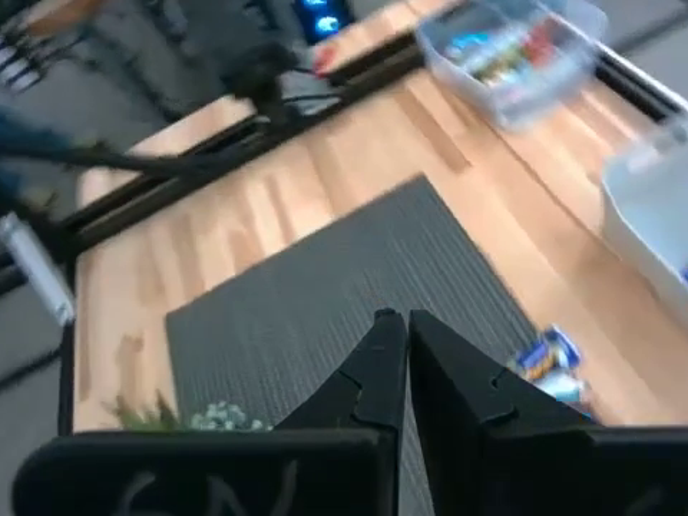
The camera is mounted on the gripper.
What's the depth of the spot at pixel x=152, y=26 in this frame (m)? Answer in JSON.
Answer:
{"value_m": 2.562}
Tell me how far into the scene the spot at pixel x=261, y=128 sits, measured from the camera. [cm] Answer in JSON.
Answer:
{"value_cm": 68.6}
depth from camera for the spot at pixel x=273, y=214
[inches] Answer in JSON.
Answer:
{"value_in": 23.9}
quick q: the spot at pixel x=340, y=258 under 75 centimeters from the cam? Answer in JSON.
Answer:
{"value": true}
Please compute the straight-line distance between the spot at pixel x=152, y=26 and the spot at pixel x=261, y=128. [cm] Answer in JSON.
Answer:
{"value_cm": 234.7}
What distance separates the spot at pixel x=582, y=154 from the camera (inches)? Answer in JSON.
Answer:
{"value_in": 19.2}
